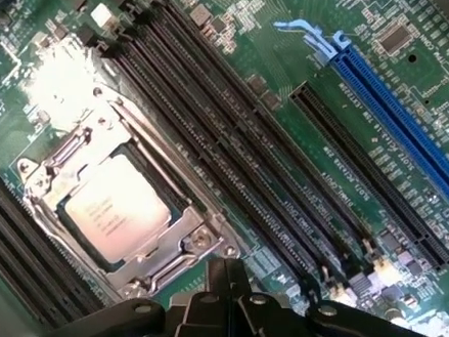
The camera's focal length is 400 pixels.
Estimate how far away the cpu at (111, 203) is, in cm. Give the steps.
Actual size ~ 3.8 cm
Endpoints: (91, 179), (144, 243)
Size in pixels = sqrt((144 - 91)**2 + (243 - 179)**2) = 83 px
Depth = focal length * actual size / size in pixels = 400 * 3.8 / 83 = 18.3 cm
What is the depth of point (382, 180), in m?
0.152
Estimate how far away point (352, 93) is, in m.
0.159
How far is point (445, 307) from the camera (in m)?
0.165
